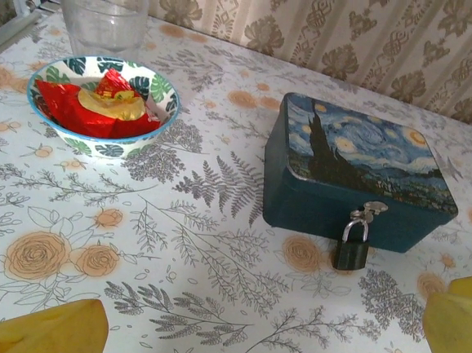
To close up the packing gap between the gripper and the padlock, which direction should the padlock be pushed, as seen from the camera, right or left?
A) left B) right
A) left
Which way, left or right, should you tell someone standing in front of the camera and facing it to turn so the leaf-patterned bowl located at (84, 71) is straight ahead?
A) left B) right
B) right
